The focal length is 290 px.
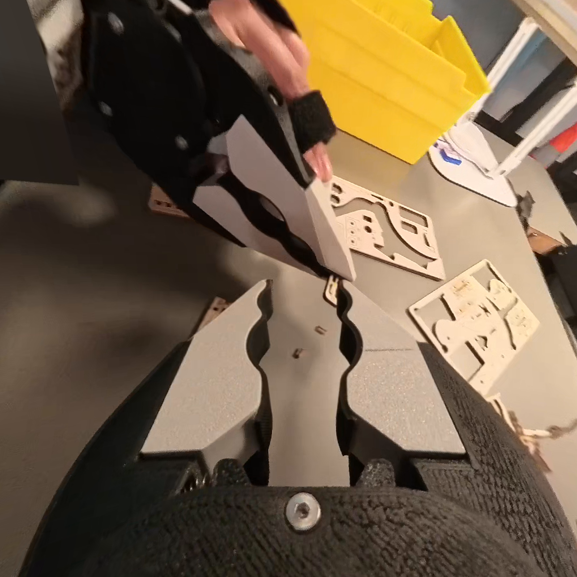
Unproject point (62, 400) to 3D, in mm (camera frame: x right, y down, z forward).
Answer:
(-102, 51, 135)

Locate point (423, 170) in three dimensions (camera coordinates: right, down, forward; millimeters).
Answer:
(181, -155, 387)

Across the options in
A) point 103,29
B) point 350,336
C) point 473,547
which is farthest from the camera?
point 103,29

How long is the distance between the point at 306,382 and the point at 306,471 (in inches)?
1.93

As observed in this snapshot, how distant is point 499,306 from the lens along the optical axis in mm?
290

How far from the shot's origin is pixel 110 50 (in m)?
0.134

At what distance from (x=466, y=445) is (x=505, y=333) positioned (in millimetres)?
276

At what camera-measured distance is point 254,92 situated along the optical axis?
0.122m

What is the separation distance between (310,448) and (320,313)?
9.0cm

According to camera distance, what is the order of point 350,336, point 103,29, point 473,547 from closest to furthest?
point 473,547 < point 350,336 < point 103,29

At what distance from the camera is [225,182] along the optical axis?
16.0cm

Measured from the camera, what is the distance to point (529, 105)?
124.0 cm

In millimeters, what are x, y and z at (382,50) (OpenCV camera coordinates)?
(89, -219, 283)

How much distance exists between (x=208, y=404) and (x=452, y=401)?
0.204ft

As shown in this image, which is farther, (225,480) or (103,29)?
(103,29)

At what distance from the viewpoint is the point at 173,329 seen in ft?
0.554

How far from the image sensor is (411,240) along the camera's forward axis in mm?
292

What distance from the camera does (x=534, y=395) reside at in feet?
0.801

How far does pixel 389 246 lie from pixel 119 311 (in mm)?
228

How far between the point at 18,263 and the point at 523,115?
5.819ft

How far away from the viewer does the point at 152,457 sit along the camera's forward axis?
2.45 inches
